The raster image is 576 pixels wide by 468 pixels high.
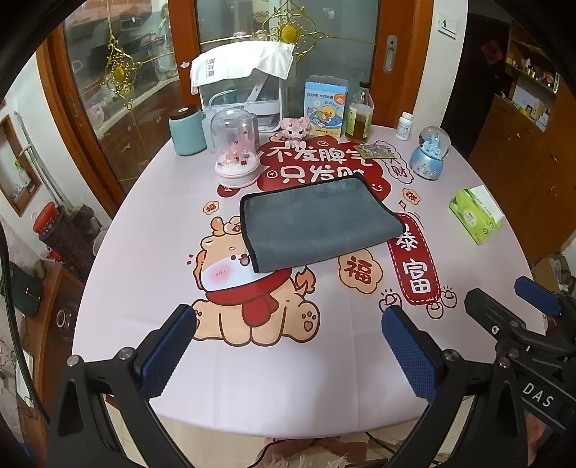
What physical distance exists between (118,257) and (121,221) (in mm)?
116

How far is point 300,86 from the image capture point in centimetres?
66.2

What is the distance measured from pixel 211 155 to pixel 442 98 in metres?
0.91

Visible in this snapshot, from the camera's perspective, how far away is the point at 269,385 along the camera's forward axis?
0.26 meters

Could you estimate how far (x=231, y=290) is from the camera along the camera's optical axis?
34.7 centimetres

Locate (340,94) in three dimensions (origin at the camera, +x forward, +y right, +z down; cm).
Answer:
(51.4, 15.4, -42.8)

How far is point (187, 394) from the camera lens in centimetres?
24.6

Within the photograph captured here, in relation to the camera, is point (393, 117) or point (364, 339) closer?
point (364, 339)

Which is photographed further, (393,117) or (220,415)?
(393,117)

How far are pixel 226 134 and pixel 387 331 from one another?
438 mm

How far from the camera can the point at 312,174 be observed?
51.7 cm

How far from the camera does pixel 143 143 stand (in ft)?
3.01

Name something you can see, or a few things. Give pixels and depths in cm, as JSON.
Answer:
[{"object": "blue box", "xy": [325, 106], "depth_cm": 56.1}, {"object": "oil bottle", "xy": [359, 115], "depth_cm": 53.6}, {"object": "teal canister", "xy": [187, 131], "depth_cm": 51.8}, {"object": "snow globe", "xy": [430, 153], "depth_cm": 47.8}, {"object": "grey towel", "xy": [319, 223], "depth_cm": 41.2}, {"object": "white-covered appliance", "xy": [244, 90], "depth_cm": 52.6}]

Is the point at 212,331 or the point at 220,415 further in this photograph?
the point at 212,331

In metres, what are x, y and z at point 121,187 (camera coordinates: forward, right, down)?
(1.031, -0.992, -0.341)

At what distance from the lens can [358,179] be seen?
471mm

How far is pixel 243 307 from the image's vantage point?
1.081 feet

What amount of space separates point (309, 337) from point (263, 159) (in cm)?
44.8
